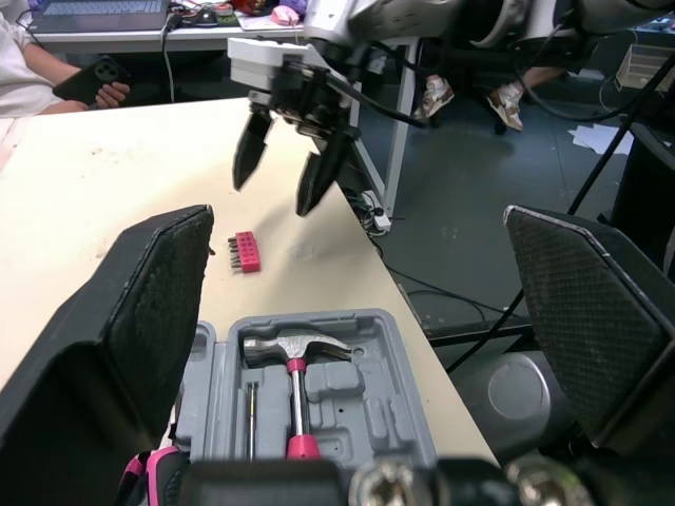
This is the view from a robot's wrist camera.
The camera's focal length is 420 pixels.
I want to know how far point <314, 89> is from the camera.
A. 12.4 centimetres
B. 31.9 centimetres
C. 19.9 centimetres

B

Point <345, 95> nearer to the lens than point <37, 72>?
A. Yes
B. No

A

If you stretched a string from point <345, 95> straight to point <563, 376>, how long would it be?
A. 14.1 centimetres
B. 131.2 centimetres
C. 29.6 centimetres
D. 62.3 centimetres

C

Identify whichever of point <332, 428> and point <398, 349> lies farther from the camera.
A. point <398, 349>
B. point <332, 428>

A

